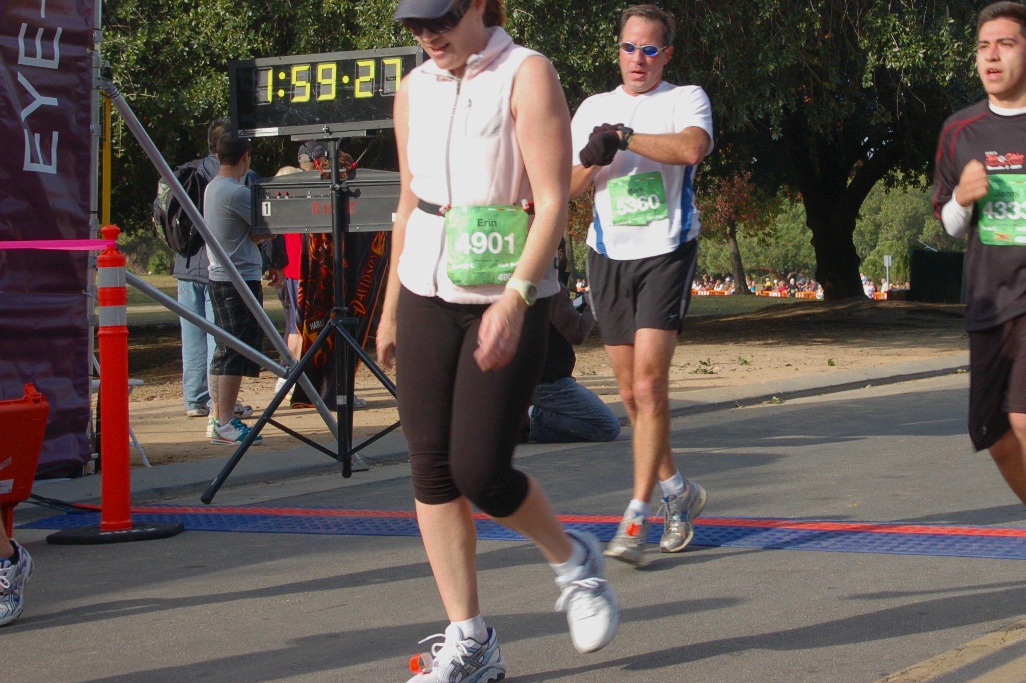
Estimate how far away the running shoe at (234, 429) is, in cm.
1280.0
